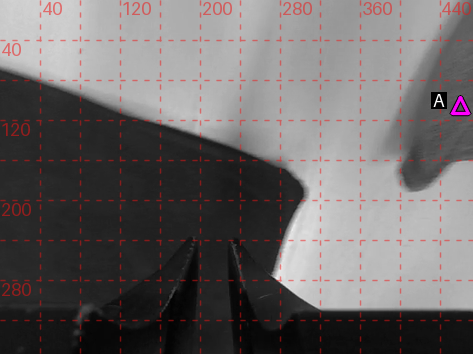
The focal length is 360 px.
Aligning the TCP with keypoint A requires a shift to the right.
